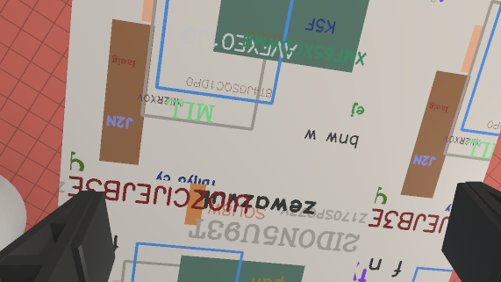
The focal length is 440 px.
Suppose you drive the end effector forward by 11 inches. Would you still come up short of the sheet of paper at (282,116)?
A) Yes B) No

B)

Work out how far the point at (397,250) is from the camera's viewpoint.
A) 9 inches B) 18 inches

A)

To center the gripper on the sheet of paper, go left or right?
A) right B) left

A)

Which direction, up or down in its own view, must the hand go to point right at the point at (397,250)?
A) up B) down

B)

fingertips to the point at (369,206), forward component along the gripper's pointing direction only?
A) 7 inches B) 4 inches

B)

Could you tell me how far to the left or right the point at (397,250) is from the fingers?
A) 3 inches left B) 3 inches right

B)

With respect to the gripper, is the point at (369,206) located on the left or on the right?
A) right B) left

A)

